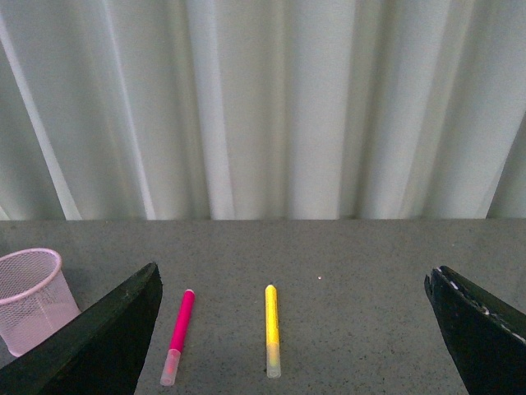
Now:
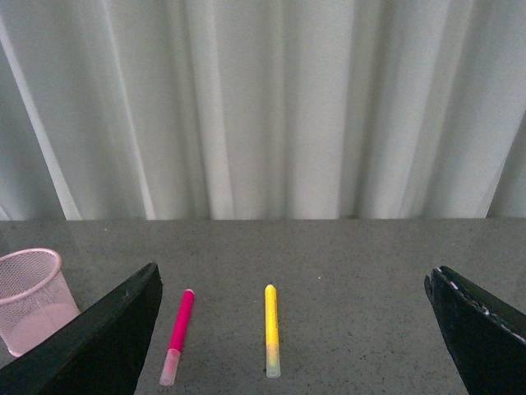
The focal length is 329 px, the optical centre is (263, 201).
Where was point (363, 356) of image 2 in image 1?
[364, 357]
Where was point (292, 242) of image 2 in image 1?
[293, 242]
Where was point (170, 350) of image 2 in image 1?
[171, 351]
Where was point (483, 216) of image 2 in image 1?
[483, 217]
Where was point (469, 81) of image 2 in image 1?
[470, 82]
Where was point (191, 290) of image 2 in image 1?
[191, 290]
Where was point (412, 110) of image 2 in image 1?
[413, 111]
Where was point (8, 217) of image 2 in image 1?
[8, 217]
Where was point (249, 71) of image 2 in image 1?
[250, 71]
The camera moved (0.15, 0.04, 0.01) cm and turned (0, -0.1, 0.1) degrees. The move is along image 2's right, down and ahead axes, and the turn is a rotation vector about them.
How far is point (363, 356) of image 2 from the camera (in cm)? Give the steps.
In image 1: (364, 357)
Lens distortion: small
Without the rotation = (364, 357) rotated by (0, 0.1, -0.1) degrees = (365, 357)
Parallax in x = 365 − 363 = 2 px, too small to triangulate
Depth by eye ≈ 37.9 cm
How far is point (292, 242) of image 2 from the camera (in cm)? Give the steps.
In image 1: (293, 242)
Lens distortion: small
Without the rotation = (293, 242) rotated by (0, 0.1, -0.1) degrees = (294, 242)
Parallax in x = 294 − 292 = 2 px, too small to triangulate
Depth by eye ≈ 57.7 cm
